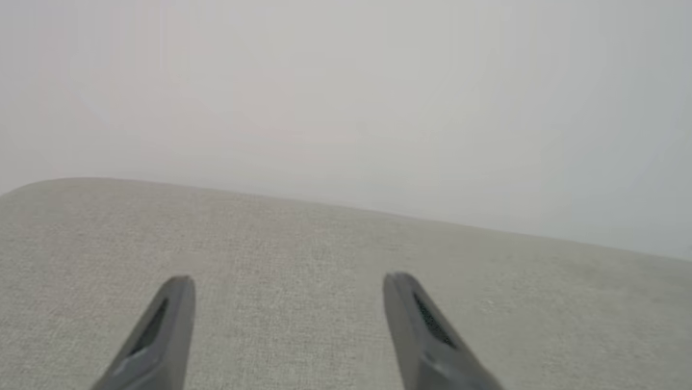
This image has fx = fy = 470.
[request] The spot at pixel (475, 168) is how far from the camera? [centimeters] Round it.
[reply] Looks like 66 cm.
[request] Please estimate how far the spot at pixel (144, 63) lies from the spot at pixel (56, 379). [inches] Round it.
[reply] Roughly 17 in in a straight line.
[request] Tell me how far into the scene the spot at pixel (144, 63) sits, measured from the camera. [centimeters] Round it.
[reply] 56 cm.
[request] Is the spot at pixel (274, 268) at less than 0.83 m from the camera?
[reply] Yep
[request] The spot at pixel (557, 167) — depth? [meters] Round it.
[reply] 0.68 m from the camera.
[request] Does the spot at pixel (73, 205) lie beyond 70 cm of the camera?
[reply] Nope
